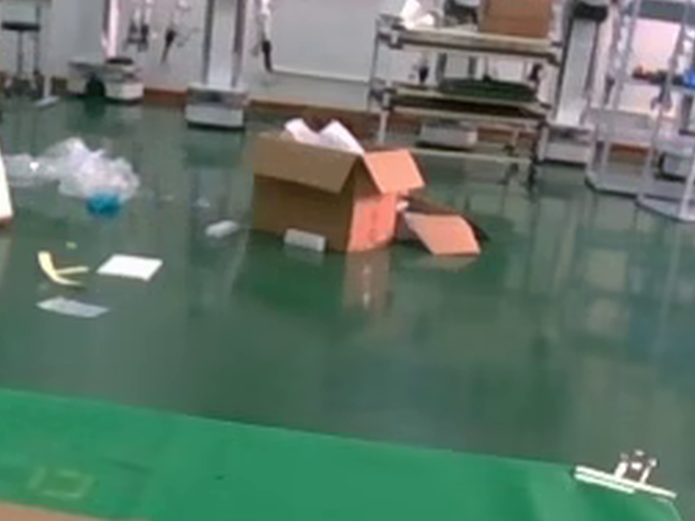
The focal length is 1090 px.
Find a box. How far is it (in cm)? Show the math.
Pixel: (310, 188)
Edges: (254, 185), (396, 204)
Size in the image = sqrt((396 - 254)**2 + (204 - 185)**2) = 143 px
Physical size ~ 58.9 cm
Distance = focal length * physical size / size in the image = 1090 * 58.9 / 143 = 449.0 cm
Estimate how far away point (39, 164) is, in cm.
515.6
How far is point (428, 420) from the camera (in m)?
2.948
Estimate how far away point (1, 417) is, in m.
0.830
